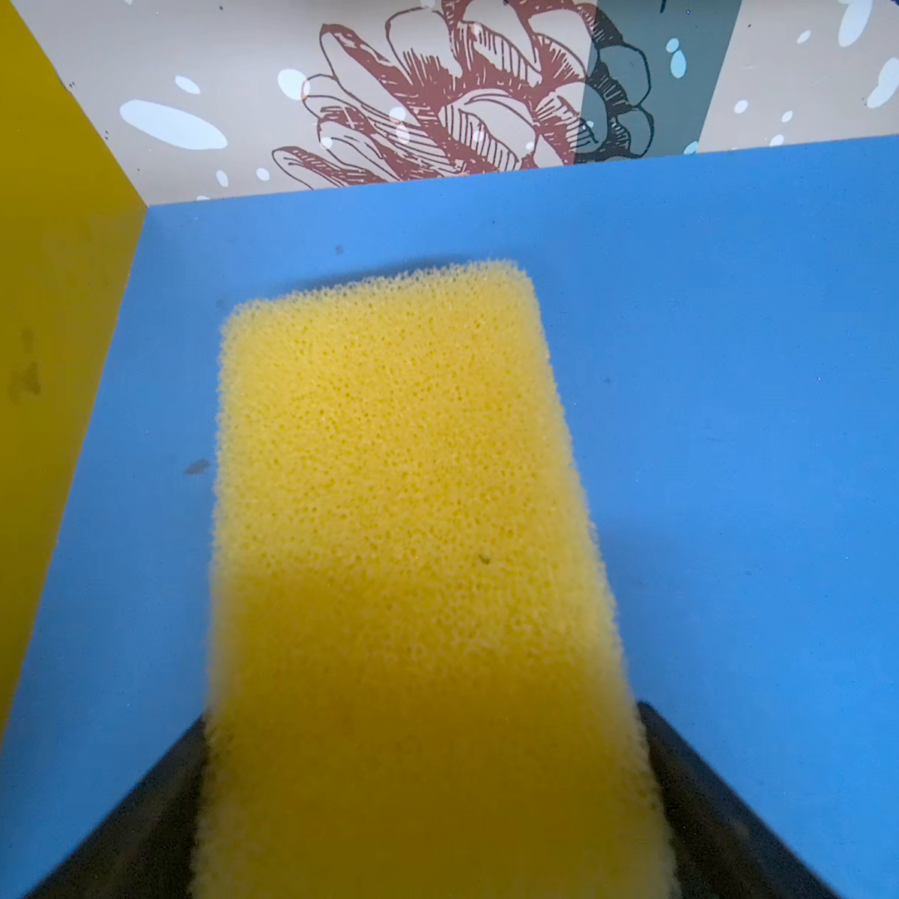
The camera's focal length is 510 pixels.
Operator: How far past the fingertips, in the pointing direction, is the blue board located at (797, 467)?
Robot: 3.8 cm.
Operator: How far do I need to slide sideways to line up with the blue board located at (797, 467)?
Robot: Right by 8.6 cm.
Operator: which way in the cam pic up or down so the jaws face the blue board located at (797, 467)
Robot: Up.
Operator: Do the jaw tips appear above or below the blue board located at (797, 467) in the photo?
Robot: Below.
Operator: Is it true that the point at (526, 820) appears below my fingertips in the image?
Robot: Yes.
